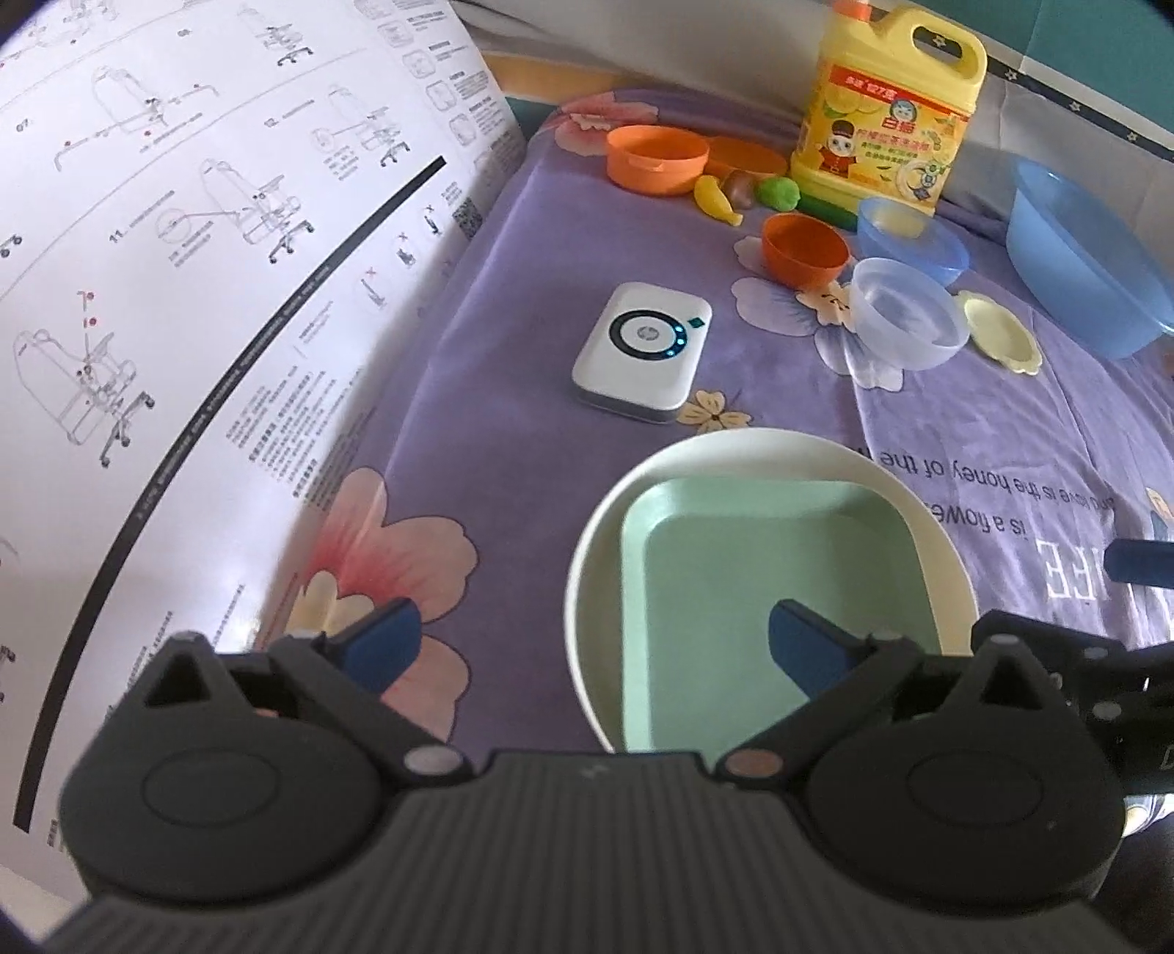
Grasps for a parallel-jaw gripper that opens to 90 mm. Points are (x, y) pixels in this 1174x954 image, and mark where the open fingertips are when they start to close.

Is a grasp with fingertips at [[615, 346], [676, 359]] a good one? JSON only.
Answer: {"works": false, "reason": "too_narrow"}

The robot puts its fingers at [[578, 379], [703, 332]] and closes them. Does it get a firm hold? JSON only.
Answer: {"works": false, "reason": "too_narrow"}

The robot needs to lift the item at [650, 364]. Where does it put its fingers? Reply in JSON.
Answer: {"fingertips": [[577, 334], [715, 372]]}

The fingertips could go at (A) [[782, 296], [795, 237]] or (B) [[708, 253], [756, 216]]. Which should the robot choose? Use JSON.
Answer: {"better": "A", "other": "misses"}

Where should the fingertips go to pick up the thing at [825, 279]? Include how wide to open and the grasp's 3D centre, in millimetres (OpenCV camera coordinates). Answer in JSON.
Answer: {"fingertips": [[738, 246], [850, 272]], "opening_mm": 89, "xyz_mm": [153, -156, 364]}

